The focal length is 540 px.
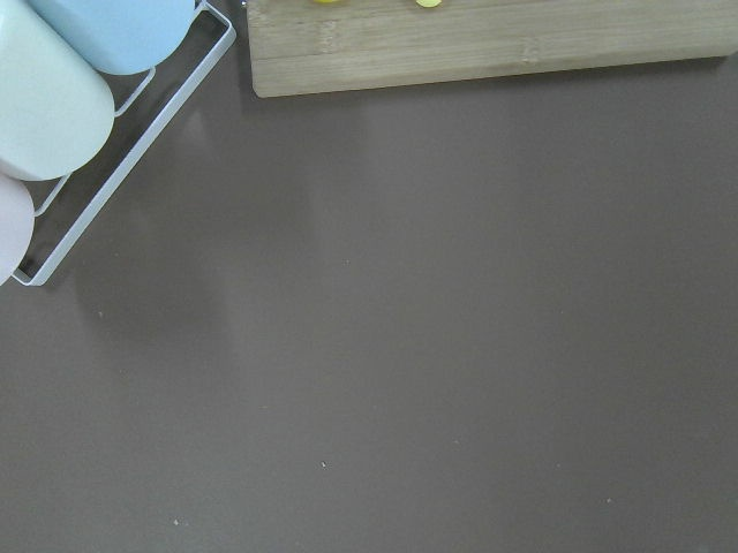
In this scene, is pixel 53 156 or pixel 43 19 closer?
pixel 43 19

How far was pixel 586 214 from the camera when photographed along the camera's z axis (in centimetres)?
36.6

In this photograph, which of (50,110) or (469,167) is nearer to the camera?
(50,110)

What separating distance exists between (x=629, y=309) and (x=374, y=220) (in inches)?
7.24

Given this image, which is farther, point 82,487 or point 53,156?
point 82,487

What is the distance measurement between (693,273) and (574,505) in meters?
0.177

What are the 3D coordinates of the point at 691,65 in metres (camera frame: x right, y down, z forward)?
(0.221, -0.148, 0.367)

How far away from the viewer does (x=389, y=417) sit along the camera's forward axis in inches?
14.42

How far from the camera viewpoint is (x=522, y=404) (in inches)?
14.37

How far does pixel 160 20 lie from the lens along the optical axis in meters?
0.273

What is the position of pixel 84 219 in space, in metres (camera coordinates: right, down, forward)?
(-0.193, -0.041, 0.364)

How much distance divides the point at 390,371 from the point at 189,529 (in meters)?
0.175

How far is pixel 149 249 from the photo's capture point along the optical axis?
1.216 feet

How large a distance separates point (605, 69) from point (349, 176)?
0.191 m

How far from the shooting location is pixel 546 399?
1.197ft

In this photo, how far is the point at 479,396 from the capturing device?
36.5 centimetres

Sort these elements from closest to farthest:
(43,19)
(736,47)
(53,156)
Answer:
1. (43,19)
2. (53,156)
3. (736,47)

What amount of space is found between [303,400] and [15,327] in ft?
0.678

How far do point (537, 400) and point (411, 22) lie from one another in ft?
0.876

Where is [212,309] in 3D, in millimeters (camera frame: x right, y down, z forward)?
(-108, 20, 369)

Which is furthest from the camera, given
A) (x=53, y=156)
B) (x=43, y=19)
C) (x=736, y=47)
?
(x=736, y=47)

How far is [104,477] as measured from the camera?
36.8cm

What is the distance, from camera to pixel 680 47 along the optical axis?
1.158ft
